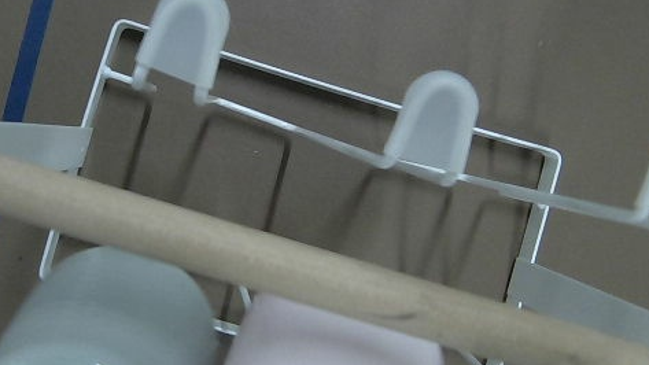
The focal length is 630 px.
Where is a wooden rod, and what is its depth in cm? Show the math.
Pixel: (102, 214)
Edges: (306, 303), (321, 250)
Size in pixels = √((321 - 306)² + (303 - 250)²) = 55 px
Physical size ≈ 1.3 cm
Distance = focal length × physical size / size in pixels = 630 × 1.3 / 55 = 14.9 cm
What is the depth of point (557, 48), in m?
0.323
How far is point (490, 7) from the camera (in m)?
0.322
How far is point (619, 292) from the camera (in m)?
0.325
